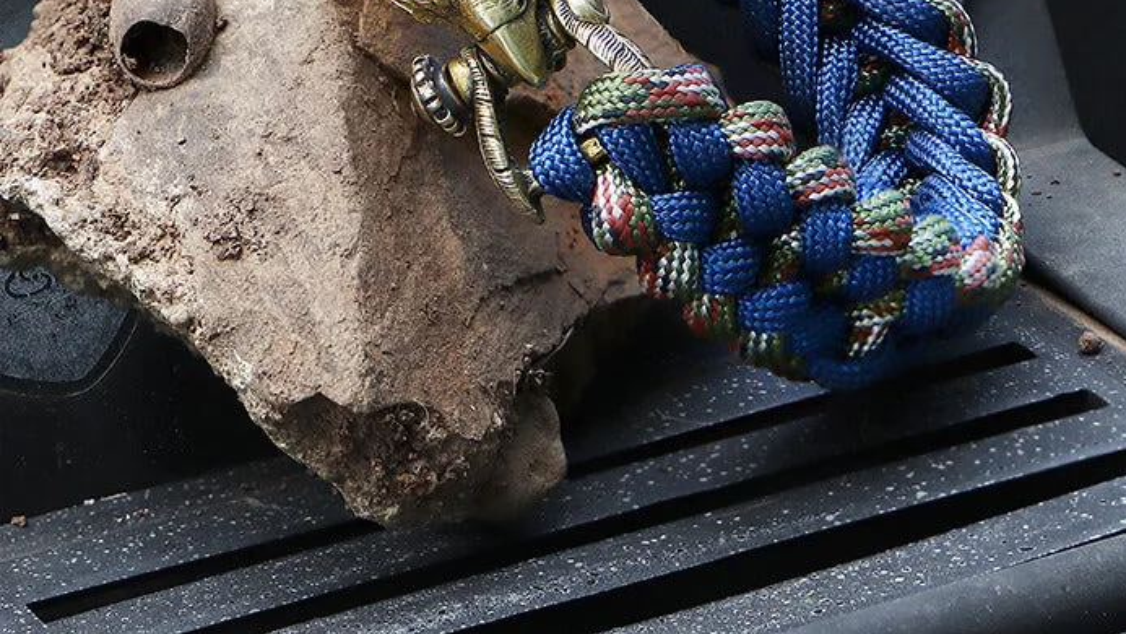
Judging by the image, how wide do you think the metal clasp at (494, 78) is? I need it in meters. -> 0.020 m.
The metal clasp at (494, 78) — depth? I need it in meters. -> 0.359 m.
